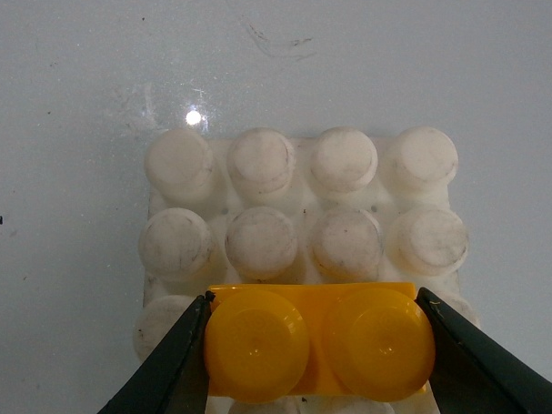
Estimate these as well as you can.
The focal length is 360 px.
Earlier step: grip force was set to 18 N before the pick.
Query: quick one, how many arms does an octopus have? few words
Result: It has eight arms
Query: What's the z-distance of the yellow block near <316, 341> from the camera?
Result: 0.091 metres.
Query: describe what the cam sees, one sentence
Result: A gripper's two dark fingers hold a yellow two-stud block over a larger off-white studded piece on a pale grey-white surface.
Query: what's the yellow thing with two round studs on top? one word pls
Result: Block
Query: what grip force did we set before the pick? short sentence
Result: The grip force was set to 18 N.
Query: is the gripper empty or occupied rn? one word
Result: Occupied
